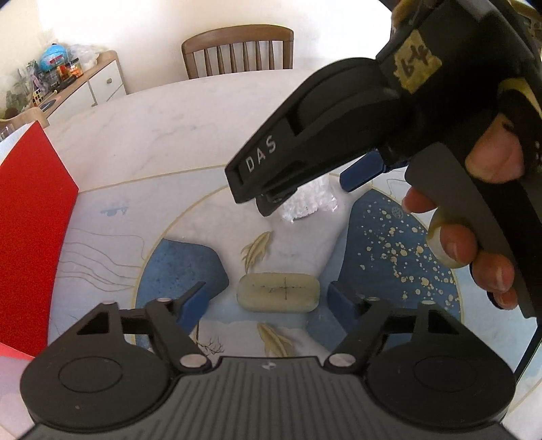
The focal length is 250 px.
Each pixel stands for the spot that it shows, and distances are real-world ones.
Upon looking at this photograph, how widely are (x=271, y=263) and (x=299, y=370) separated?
0.418ft

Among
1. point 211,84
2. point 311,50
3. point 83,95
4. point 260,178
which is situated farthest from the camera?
point 311,50

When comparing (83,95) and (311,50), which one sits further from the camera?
(311,50)

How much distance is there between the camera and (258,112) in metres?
0.32

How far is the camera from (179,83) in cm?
42.8

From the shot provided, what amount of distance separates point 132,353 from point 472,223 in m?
0.12

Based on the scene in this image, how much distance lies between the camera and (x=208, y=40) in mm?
793

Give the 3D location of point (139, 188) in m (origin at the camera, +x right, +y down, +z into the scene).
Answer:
(-0.136, -0.038, 0.241)

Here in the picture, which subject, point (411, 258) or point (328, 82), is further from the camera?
point (411, 258)

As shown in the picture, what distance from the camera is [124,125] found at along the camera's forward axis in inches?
13.36

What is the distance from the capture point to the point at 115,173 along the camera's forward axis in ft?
0.86

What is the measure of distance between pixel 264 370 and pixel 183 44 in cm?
107.8

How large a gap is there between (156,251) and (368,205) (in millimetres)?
184

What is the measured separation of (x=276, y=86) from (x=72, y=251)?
1.241 feet

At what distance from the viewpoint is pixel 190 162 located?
0.853 feet

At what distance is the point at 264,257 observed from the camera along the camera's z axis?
0.18 metres

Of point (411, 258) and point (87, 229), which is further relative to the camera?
point (87, 229)

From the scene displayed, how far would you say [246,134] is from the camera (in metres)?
0.29

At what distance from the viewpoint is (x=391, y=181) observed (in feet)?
0.76

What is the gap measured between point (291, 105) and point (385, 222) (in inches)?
6.13

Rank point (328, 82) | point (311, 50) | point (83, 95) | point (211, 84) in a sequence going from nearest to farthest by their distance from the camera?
point (328, 82) → point (211, 84) → point (83, 95) → point (311, 50)

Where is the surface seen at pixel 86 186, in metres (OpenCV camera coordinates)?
(-0.226, -0.048, 0.253)

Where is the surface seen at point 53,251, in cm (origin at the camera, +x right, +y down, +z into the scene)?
(-21.1, 2.6, 18.1)
